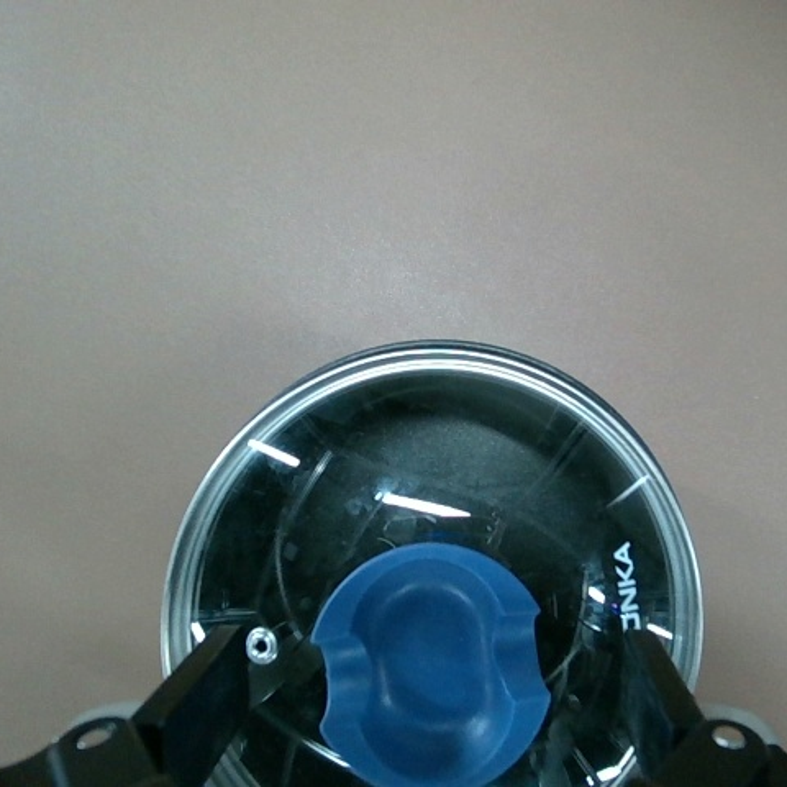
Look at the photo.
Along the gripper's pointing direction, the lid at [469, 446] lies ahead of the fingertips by 0.053 m.
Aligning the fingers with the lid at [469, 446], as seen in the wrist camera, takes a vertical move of 0.042 m up.
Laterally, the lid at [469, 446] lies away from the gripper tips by 0.008 m right.
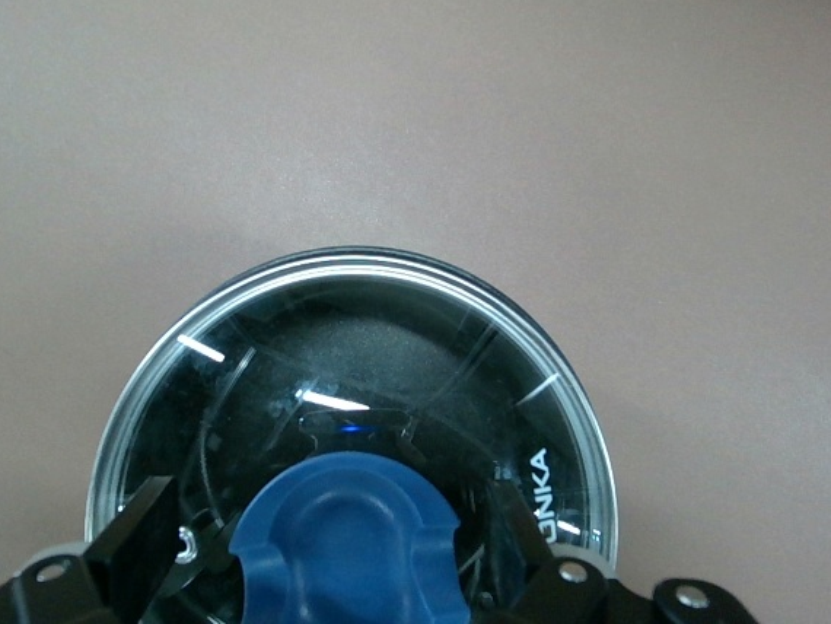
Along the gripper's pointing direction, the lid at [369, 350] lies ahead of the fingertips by 0.034 m.
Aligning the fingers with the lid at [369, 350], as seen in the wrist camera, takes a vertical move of 0.035 m up.
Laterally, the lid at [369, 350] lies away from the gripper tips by 0.010 m right.
